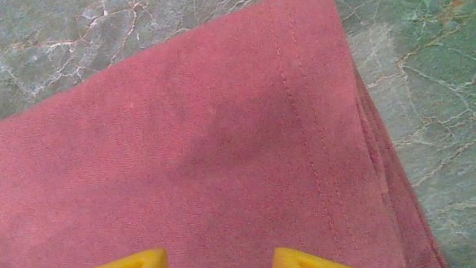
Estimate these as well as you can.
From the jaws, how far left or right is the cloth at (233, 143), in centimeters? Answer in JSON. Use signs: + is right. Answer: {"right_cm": 0.5}
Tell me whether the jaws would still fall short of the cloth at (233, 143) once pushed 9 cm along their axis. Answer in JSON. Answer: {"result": false}
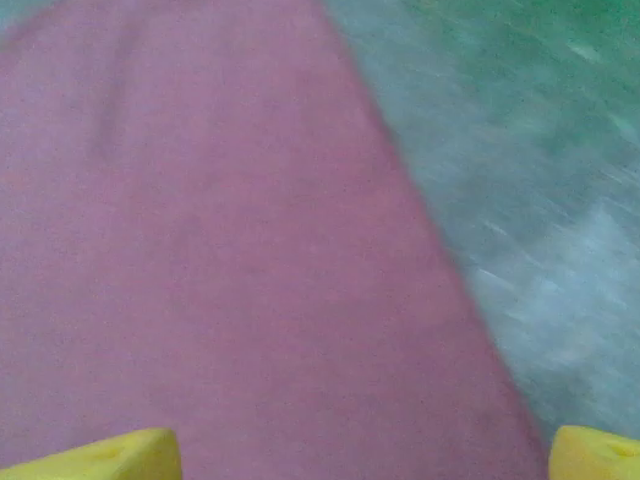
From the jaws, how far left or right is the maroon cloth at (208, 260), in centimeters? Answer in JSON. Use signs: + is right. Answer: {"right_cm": -7.7}
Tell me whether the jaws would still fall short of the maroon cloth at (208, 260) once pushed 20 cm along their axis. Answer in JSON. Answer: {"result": false}
